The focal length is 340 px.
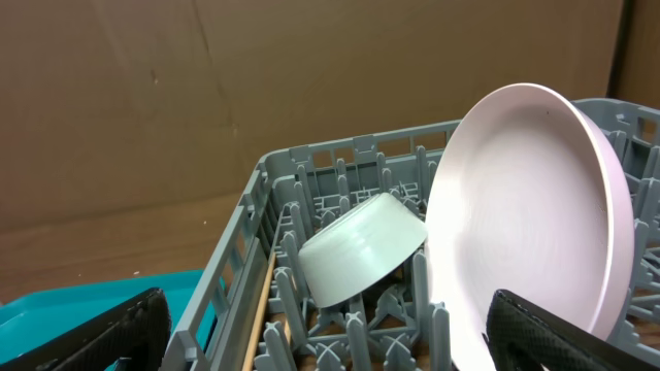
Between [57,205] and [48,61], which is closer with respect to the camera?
[48,61]

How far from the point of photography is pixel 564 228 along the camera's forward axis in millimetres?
185

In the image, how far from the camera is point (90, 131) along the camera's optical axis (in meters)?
0.581

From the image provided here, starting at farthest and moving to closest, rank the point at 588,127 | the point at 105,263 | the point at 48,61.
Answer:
the point at 48,61, the point at 105,263, the point at 588,127

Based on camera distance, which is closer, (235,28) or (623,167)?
(623,167)

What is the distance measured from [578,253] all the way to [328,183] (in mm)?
354

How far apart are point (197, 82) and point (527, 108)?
49.8cm

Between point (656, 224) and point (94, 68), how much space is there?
755 mm

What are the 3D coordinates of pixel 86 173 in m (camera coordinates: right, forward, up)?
(-0.448, 0.616, 0.020)

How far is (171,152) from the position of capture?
1.968ft

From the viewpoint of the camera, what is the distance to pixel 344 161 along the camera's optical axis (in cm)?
48.3

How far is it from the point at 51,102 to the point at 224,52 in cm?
31.1

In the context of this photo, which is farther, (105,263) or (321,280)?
(105,263)

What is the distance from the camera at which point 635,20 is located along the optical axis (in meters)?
0.519

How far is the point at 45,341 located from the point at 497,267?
1.500 feet

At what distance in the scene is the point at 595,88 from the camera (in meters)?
0.566

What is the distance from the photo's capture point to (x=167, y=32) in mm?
515

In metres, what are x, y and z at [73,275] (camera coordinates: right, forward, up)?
(-0.362, 0.473, -0.131)

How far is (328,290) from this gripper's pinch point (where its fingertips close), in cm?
15.8

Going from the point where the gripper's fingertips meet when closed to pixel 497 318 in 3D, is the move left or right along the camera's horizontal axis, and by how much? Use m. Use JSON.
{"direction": "right", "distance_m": 0.047}

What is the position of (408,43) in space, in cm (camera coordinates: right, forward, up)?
(13.1, 53.2, 22.4)

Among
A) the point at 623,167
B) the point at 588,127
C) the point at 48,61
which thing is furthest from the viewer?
the point at 48,61

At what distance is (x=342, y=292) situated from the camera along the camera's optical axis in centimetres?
23.8

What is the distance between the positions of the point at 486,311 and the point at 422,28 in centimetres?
44.2

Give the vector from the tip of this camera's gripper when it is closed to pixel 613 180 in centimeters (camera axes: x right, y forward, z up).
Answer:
(11.9, 4.3, 3.6)

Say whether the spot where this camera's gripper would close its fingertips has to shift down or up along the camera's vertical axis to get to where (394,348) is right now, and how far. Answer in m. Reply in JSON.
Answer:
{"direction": "down", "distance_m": 0.084}

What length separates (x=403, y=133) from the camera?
0.470 metres
